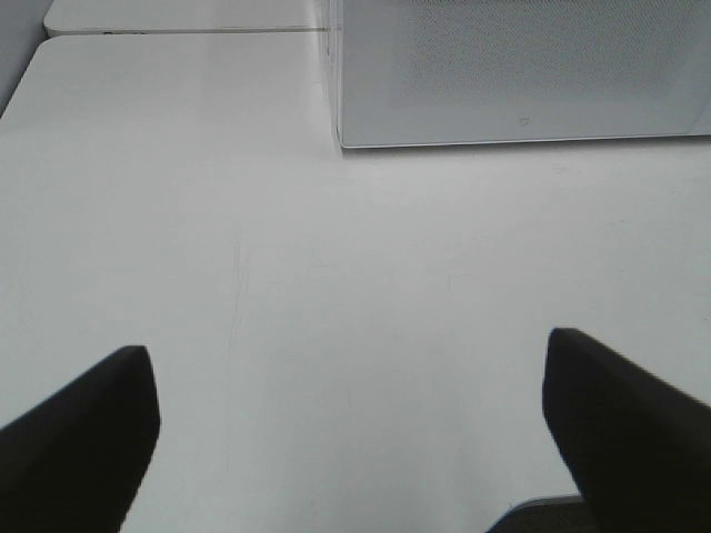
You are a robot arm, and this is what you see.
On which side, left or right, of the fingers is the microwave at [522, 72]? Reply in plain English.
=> Aligning the TCP with the microwave at [522, 72] requires a shift to the right.
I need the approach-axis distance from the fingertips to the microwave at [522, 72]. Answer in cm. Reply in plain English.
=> Along the tool axis, the microwave at [522, 72] sits beyond the tool tip by 41.2 centimeters.
